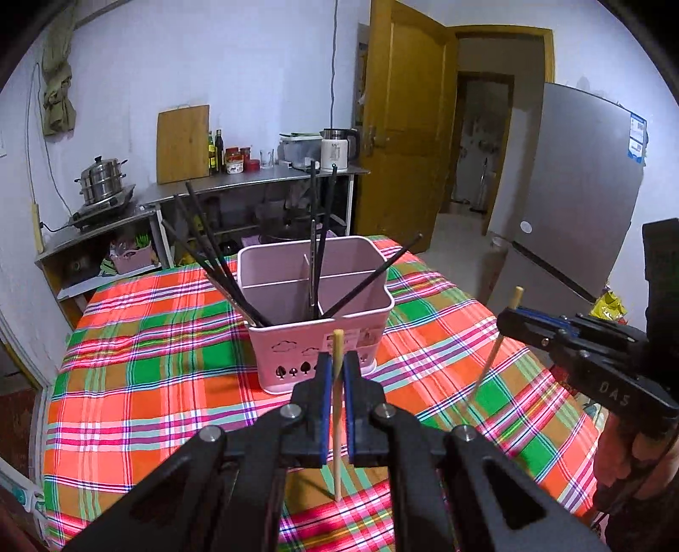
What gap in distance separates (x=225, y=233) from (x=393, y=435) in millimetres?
1620

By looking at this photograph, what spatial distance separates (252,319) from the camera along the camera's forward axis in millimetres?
223

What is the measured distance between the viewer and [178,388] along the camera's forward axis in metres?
0.260

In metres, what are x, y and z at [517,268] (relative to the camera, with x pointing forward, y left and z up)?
(0.949, -0.802, 0.104)

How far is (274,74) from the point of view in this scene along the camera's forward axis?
1.133 metres

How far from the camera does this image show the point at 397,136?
1.399 m

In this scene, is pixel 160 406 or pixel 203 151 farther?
pixel 203 151

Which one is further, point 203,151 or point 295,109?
point 295,109

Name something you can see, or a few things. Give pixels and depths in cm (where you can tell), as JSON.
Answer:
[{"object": "bright plaid cloth", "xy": [149, 382], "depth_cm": 25.7}, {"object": "kettle", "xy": [335, 149], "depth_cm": 118.5}, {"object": "steamer pot", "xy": [102, 178]}, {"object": "grey fridge", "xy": [582, 191]}, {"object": "metal counter", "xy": [255, 178], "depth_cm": 112.9}, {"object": "pale wooden chopstick", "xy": [338, 450]}]

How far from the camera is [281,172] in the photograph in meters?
1.255

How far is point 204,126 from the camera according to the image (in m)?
1.093

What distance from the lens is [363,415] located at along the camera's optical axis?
78 mm

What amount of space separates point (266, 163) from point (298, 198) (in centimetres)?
30.7

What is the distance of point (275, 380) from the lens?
274 mm

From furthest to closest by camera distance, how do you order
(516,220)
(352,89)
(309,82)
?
(516,220) → (352,89) → (309,82)

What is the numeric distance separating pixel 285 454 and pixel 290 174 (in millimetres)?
1325

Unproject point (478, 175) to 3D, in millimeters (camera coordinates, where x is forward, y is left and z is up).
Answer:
(3272, -2174, 1770)

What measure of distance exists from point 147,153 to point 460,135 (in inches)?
133.23
